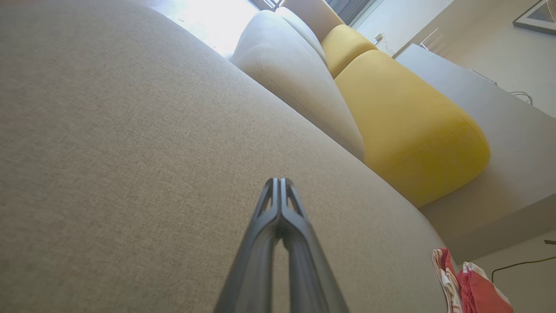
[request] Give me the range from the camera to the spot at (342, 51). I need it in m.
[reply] 1.626 m.
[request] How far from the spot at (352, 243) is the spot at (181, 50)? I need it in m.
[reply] 0.362 m.
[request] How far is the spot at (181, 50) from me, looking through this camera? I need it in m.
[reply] 0.311 m.
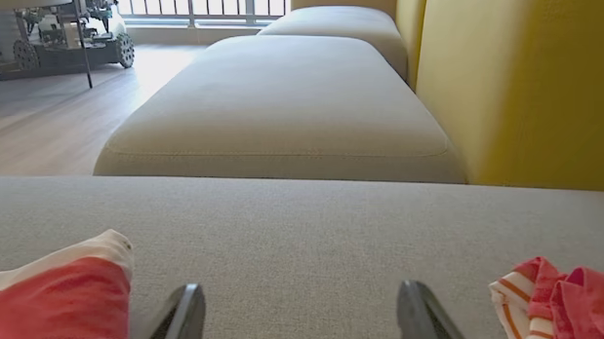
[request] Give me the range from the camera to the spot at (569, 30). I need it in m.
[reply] 0.572 m.
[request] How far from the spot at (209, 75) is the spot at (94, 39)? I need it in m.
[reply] 1.991 m.
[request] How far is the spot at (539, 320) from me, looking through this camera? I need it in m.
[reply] 0.249 m.
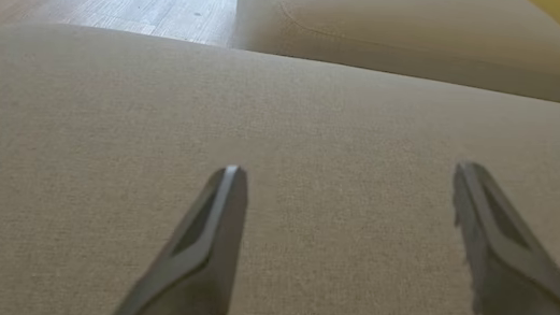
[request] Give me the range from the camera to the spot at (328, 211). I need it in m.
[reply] 0.303 m.
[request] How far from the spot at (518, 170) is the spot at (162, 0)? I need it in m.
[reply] 1.263 m.
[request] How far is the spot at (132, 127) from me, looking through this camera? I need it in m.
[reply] 0.347 m.
